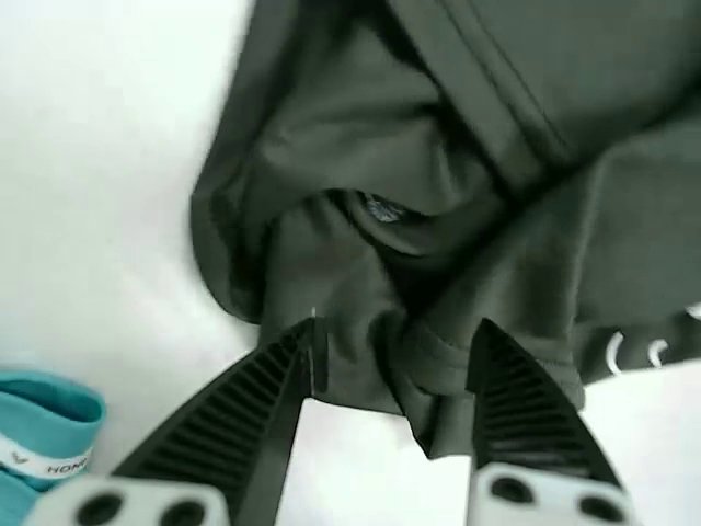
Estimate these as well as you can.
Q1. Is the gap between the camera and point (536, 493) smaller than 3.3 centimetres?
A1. No.

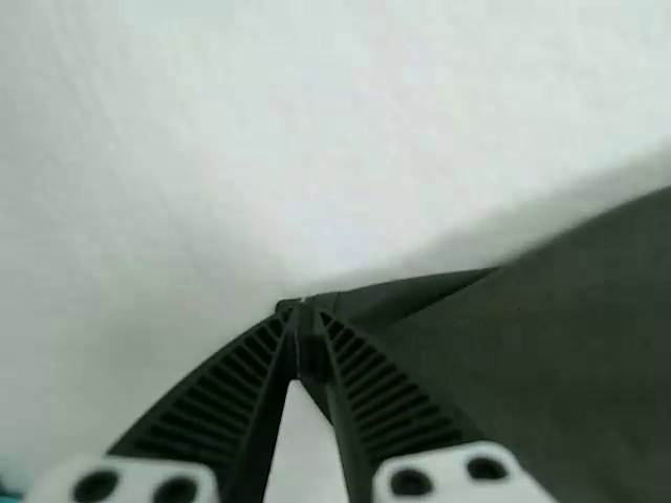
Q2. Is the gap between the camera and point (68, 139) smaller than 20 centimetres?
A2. Yes.

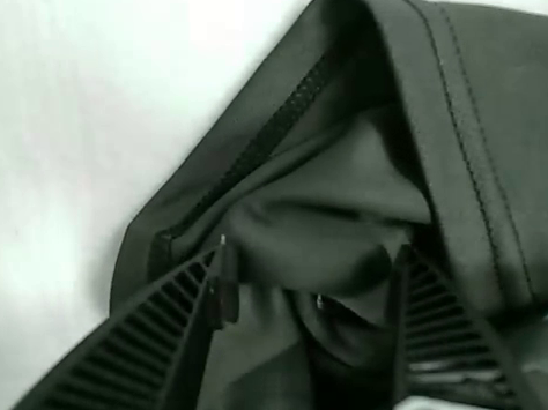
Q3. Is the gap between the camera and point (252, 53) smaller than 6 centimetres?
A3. No.

